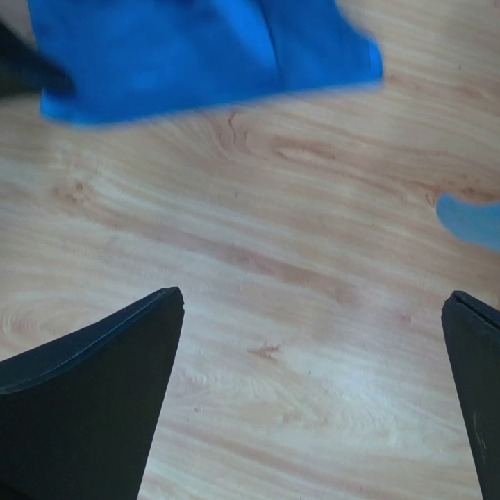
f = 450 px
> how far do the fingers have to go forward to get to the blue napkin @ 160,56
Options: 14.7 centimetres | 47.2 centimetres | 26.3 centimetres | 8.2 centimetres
26.3 centimetres
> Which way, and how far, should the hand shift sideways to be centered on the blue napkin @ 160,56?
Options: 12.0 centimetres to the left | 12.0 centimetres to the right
12.0 centimetres to the left
